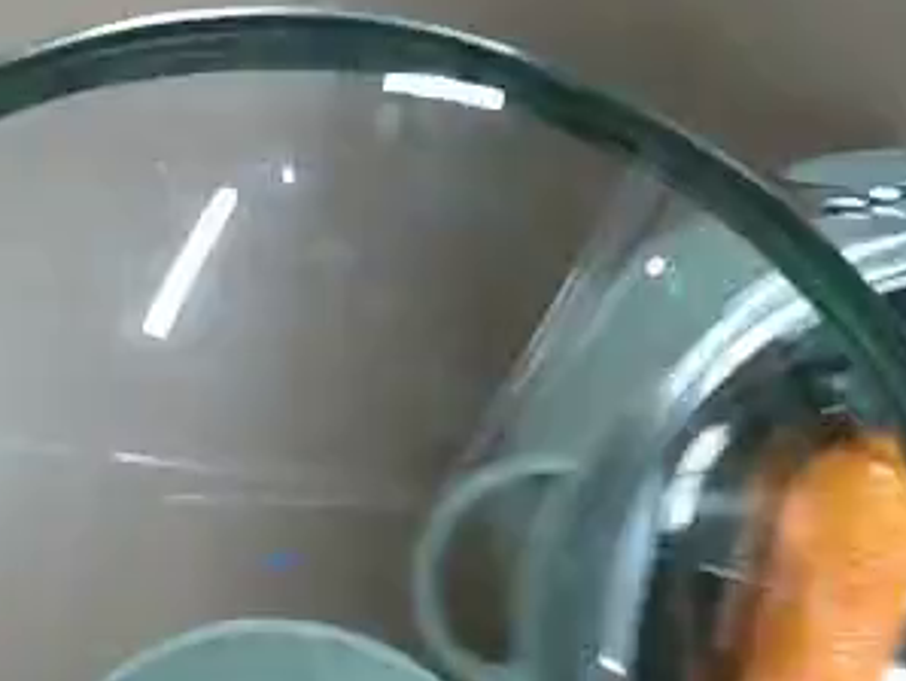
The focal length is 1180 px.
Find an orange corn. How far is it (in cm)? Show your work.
Location: (843, 548)
Edges: (753, 606), (901, 640)
Span in the image = √((901 − 753)² + (640 − 606)²) = 152 px
Real span ≈ 4.5 cm
Distance = focal length × real span ÷ span in the image = 1180 × 4.5 ÷ 152 = 34.9 cm
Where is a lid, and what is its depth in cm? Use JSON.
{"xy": [114, 351], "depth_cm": 38.3}
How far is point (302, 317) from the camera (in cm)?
37.7
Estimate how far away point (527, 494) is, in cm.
35.6
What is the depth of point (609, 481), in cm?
33.0
